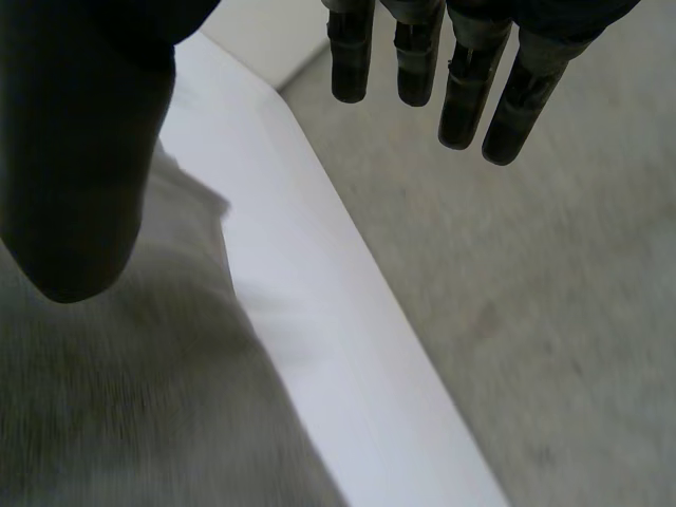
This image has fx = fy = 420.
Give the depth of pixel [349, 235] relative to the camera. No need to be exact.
It's 26 inches away.
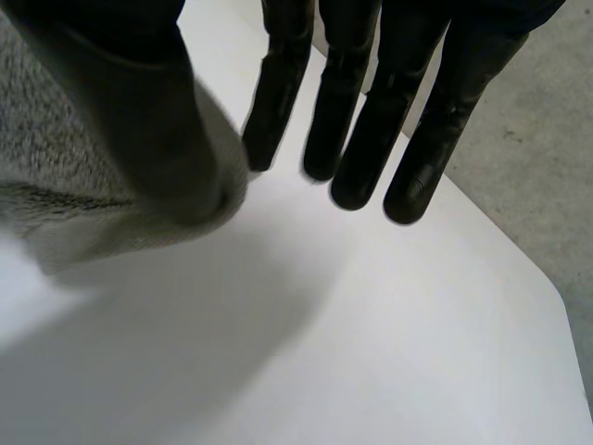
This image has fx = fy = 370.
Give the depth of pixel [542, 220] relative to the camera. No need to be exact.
It's 22 inches away.
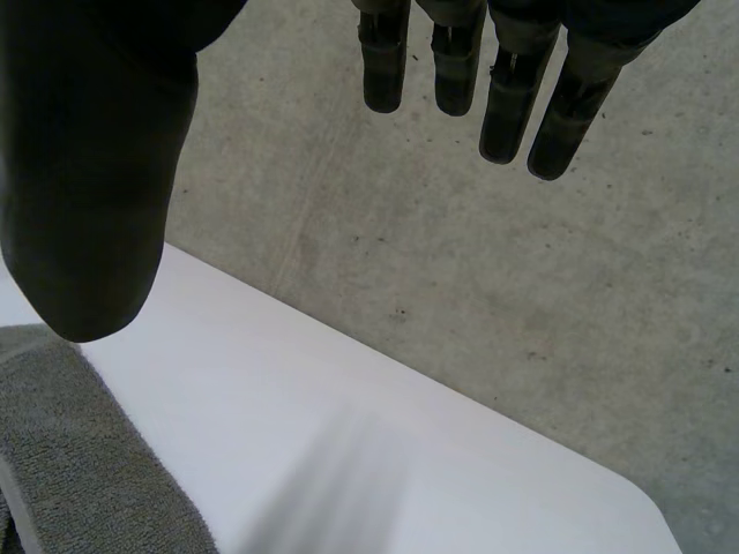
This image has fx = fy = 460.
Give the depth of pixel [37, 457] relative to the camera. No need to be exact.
It's 13 inches away.
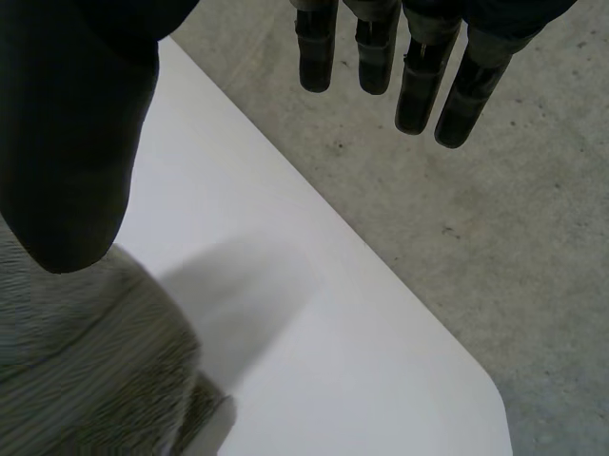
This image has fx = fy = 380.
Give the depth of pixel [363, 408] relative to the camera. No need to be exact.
It's 13 inches away.
